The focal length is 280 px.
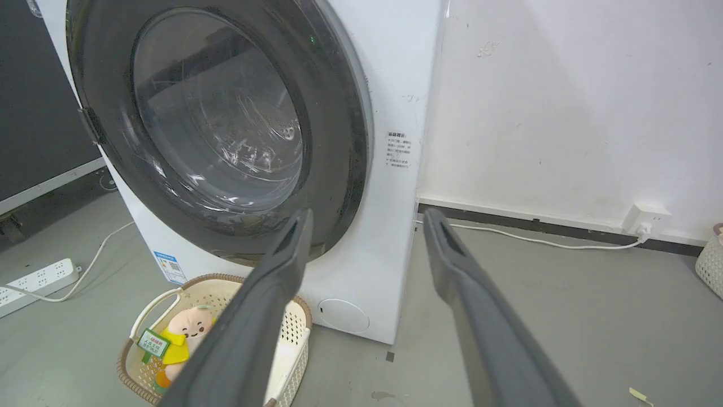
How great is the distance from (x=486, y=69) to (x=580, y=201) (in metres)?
0.502

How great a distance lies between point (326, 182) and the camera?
0.358m

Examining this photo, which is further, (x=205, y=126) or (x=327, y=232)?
(x=205, y=126)

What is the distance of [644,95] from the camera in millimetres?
655

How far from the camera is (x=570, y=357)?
585 millimetres

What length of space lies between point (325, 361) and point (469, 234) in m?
0.596

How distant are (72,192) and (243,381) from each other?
167.4 centimetres

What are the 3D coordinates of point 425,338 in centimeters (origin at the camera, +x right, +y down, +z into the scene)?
(15.2, 31.4, 63.1)

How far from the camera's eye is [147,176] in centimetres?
47.5

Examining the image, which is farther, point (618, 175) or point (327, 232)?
point (618, 175)

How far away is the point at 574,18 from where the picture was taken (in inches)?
24.20

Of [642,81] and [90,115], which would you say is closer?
[90,115]

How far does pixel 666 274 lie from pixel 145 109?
4.421 feet

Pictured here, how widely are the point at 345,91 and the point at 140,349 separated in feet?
1.836

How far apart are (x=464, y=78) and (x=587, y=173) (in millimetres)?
454

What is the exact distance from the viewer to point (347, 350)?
0.609 metres

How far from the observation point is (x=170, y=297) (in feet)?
2.302

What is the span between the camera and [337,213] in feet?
1.216

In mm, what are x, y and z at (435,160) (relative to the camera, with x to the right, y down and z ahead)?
(243, -130, 885)

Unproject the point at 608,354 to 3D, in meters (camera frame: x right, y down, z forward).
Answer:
(0.554, 0.341, 0.584)

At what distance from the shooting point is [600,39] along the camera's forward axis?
0.622 m

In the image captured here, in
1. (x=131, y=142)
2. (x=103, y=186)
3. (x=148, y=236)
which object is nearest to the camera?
(x=131, y=142)

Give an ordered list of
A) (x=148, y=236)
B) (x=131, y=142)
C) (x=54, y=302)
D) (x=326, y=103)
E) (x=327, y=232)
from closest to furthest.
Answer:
(x=326, y=103), (x=327, y=232), (x=131, y=142), (x=148, y=236), (x=54, y=302)
